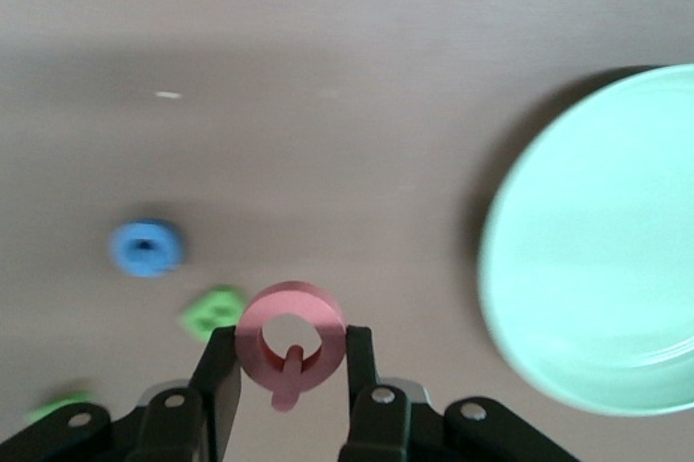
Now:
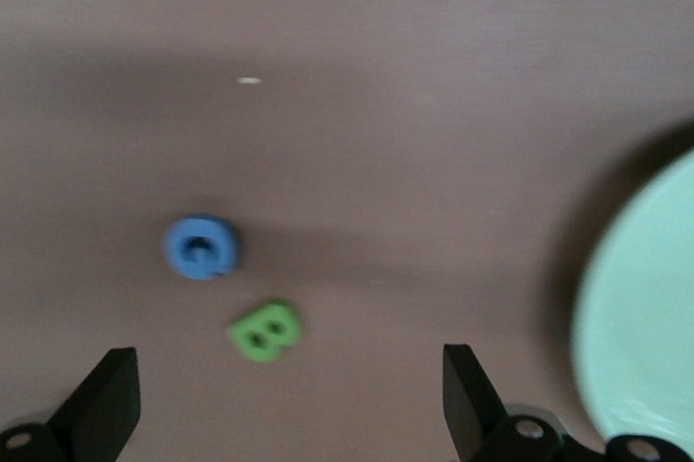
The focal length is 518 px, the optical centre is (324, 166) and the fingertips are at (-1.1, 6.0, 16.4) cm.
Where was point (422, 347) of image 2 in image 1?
[356, 307]
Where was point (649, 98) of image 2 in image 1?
[530, 68]
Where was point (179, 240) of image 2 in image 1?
[126, 243]
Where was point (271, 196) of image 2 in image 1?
[205, 195]
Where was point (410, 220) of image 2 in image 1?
[331, 201]
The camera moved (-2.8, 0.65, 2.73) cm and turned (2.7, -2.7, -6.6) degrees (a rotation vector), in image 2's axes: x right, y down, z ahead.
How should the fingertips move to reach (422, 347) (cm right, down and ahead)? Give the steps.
Same point in image 1: (356, 307)
Lens distortion: small
With the camera's turn undone = (356, 307) rotated by (-2.7, 2.7, 6.6) degrees = (363, 338)
Parallax in x = 363 − 422 = -59 px
Pixels from centre = 363 − 324 = 39 px
Depth = (focal length × move right − pixels from centre × move ahead) ÷ parallax = (518 × (-2.8) − 39 × 2.73) ÷ (-59) = (-1450.4 − 106.47) ÷ (-59) = -1556.87 ÷ (-59) = 26.4 cm
Right of the camera = (x − centre x) × depth ÷ focal length = (422 − 324) × 26.4 ÷ 518 = 5.0 cm
Down from the camera = (y − centre y) × depth ÷ focal length = (347 − 166) × 26.4 ÷ 518 = 9.2 cm
Offset = (right, down, depth) − fingertips = (5.0, 9.2, 26.4) − (-1.1, 6.0, 16.4) = (6.1, 3.2, 10.0) cm
Between the fingers? no
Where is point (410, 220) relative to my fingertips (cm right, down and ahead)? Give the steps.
Same point in image 1: (331, 201)
Lens distortion: small
With the camera's turn undone = (331, 201) rotated by (-2.7, 2.7, 6.6) degrees = (350, 228)
Parallax in x = 350 − 410 = -60 px
Pixels from centre = 350 − 324 = 26 px
Depth = (focal length × move right − pixels from centre × move ahead) ÷ parallax = (518 × (-2.8) − 26 × 2.73) ÷ (-60) = (-1450.4 − 70.98) ÷ (-60) = -1521.38 ÷ (-60) = 25.4 cm
Right of the camera = (x − centre x) × depth ÷ focal length = (410 − 324) × 25.4 ÷ 518 = 4.2 cm
Down from the camera = (y − centre y) × depth ÷ focal length = (220 − 166) × 25.4 ÷ 518 = 2.6 cm
Offset = (right, down, depth) − fingertips = (4.2, 2.6, 25.4) − (-1.1, 6.0, 16.4) = (5.3, -3.4, 9.0) cm
Between the fingers? no
